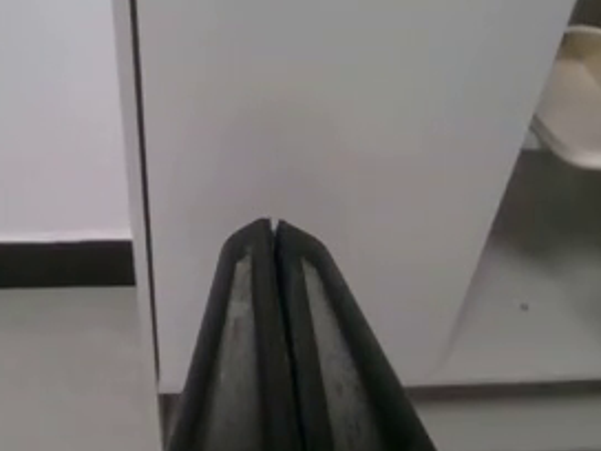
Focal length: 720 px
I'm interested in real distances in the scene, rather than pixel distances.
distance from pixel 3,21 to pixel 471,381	50.2 cm
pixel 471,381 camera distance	62.4 cm
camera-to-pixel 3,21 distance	60.1 cm
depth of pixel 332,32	38.4 cm
